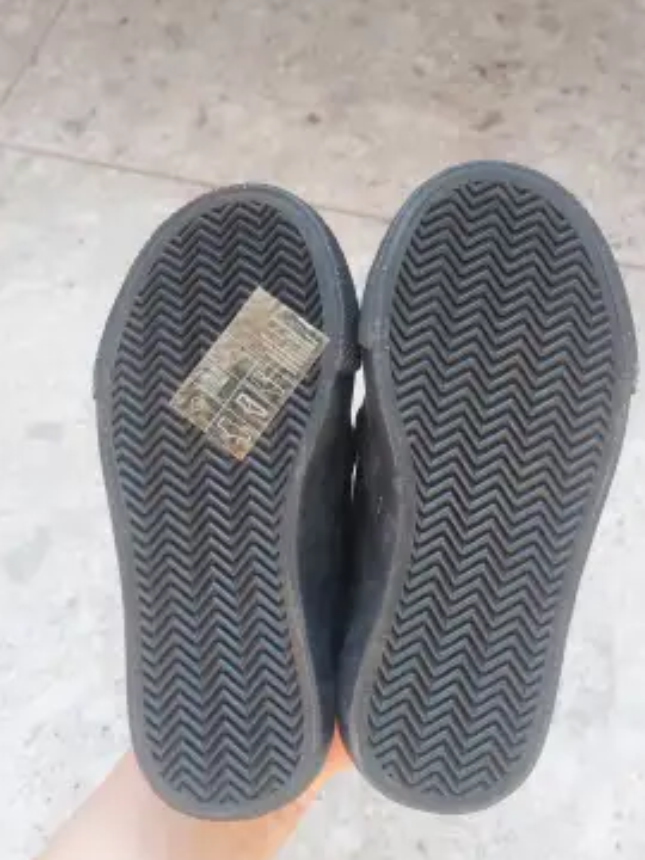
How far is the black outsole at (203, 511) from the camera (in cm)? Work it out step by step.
Edges: (231, 185), (231, 818)
True size across the line of sight: about 24.6 cm
Apparent size = 818 - 185 = 633 px
Focal length: about 750 px
Distance from the camera = focal length * true size / apparent size = 750 * 24.6 / 633 = 29.1 cm
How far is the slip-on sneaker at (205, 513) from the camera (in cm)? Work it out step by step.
Edges: (225, 187), (225, 820)
True size across the line of sight: about 24.6 cm
Apparent size = 820 - 187 = 633 px
Distance from the camera = focal length * true size / apparent size = 750 * 24.6 / 633 = 29.1 cm
